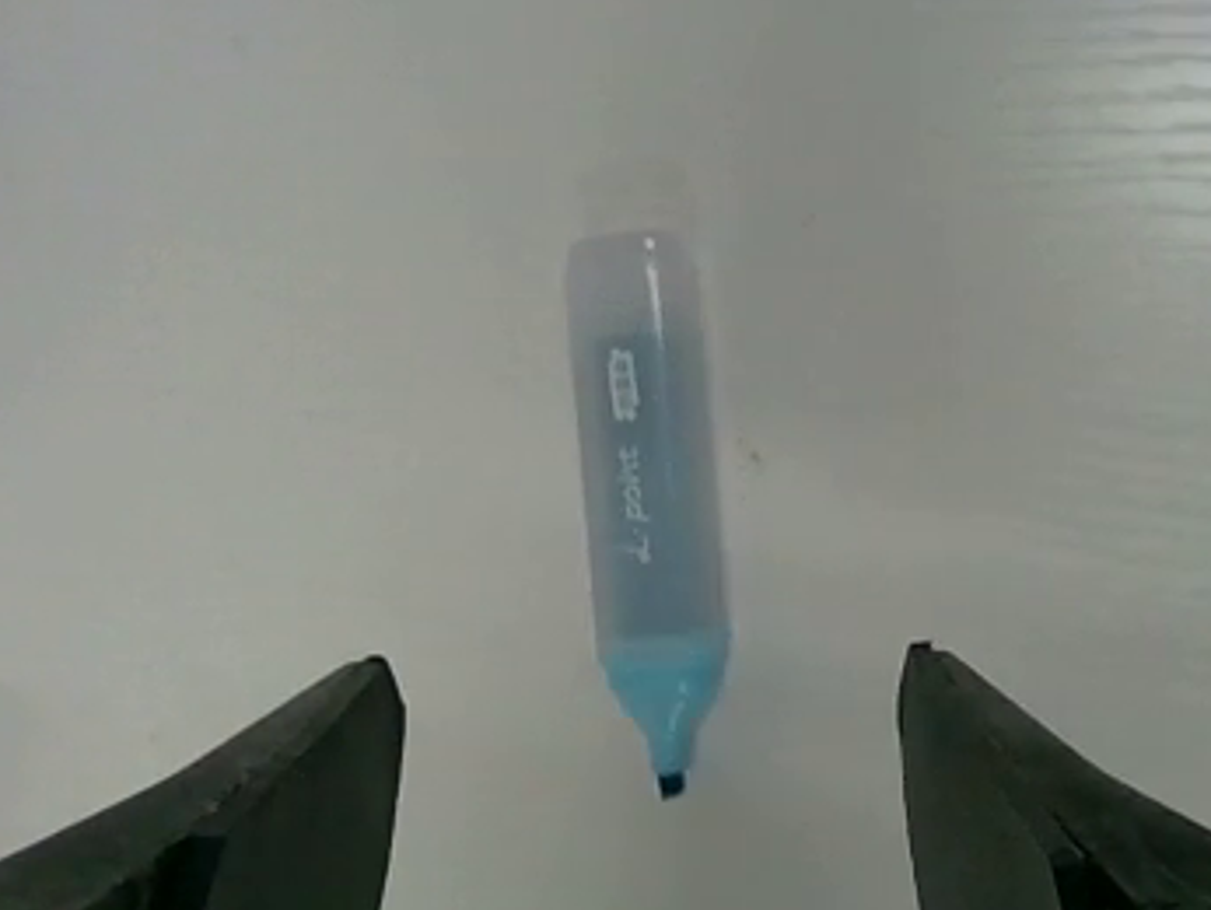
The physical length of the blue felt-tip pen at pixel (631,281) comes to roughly 10.5 centimetres.
